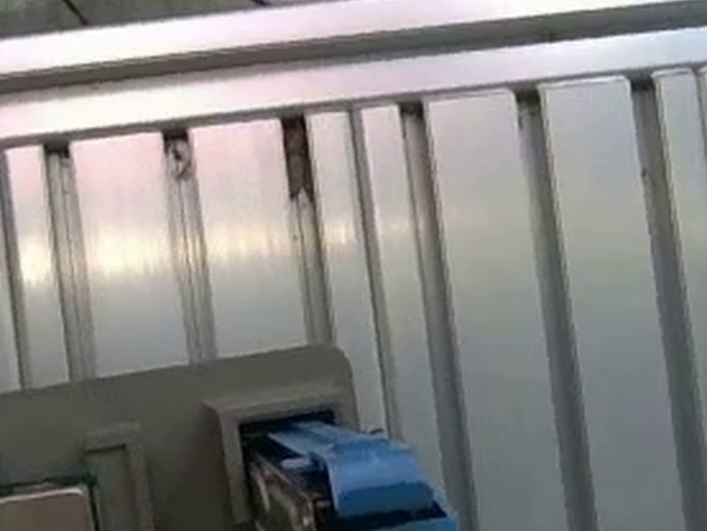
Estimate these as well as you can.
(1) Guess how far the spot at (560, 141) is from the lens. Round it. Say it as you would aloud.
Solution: Thirty-six centimetres
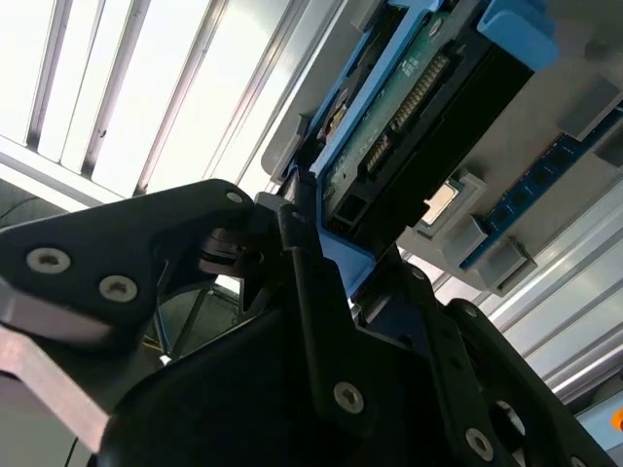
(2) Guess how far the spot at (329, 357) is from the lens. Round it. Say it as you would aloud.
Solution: Seven centimetres
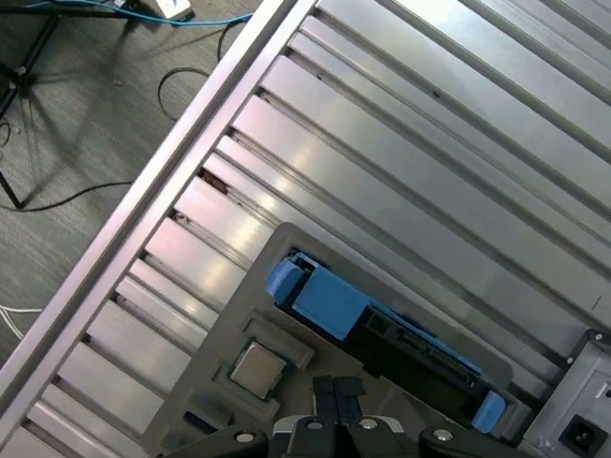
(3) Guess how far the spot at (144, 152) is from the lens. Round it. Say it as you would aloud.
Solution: One hundred eighteen centimetres
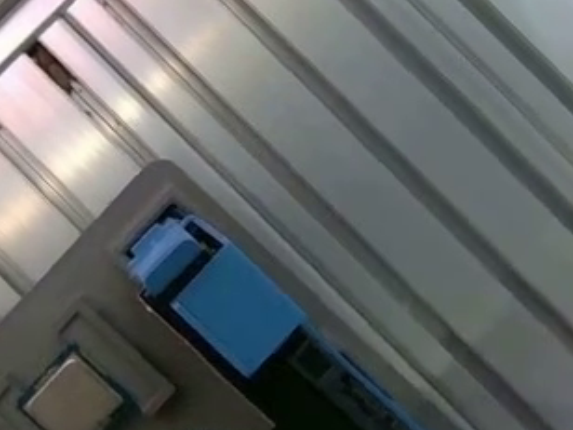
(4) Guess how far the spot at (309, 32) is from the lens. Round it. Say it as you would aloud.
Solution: Thirty-four centimetres
